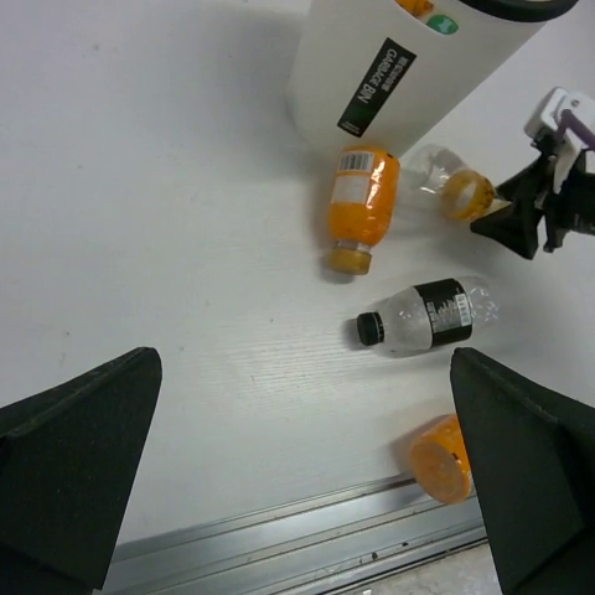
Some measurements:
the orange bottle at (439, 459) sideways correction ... right 106 mm
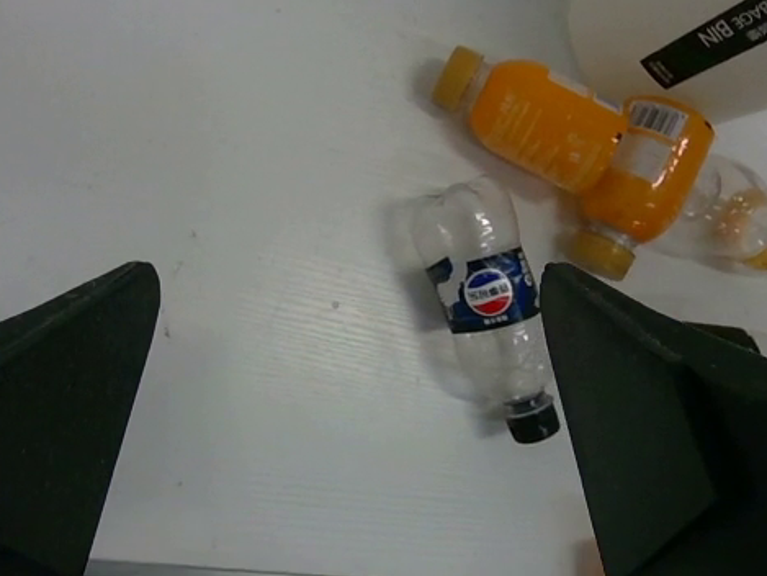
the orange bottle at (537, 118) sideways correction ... right 105 mm
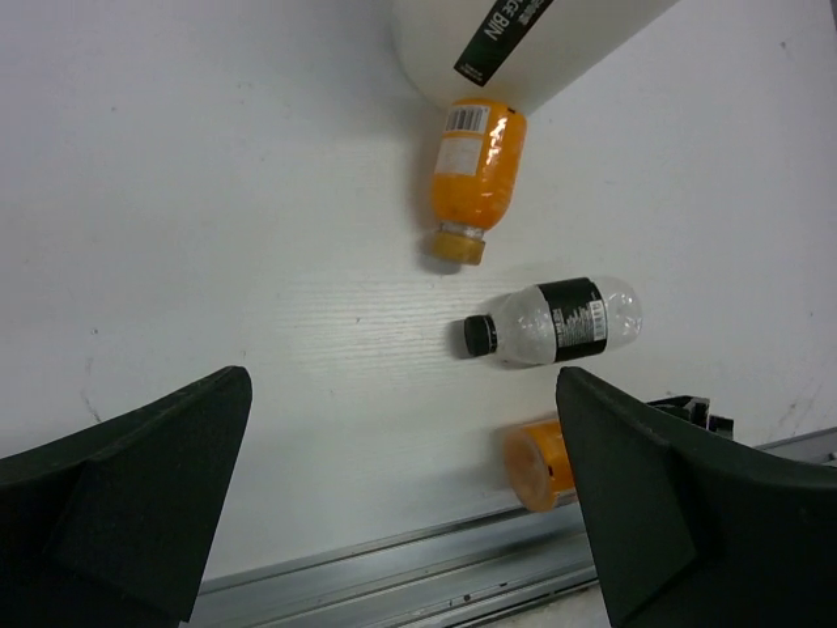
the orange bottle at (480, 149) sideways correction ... right 48 mm
